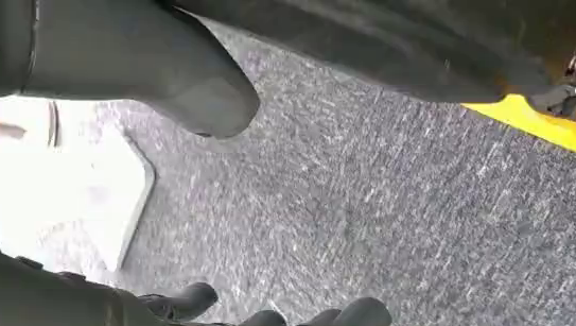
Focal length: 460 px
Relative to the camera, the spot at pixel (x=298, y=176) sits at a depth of 3.1ft.
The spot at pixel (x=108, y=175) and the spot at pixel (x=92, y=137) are 0.8ft apart.
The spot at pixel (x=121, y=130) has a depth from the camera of 5.1ft.
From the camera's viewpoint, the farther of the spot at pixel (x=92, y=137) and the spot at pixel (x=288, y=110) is the spot at pixel (x=92, y=137).
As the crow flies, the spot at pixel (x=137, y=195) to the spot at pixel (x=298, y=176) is 2.2ft.
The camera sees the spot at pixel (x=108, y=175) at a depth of 5.0ft.
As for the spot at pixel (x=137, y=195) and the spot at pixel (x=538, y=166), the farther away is the spot at pixel (x=137, y=195).
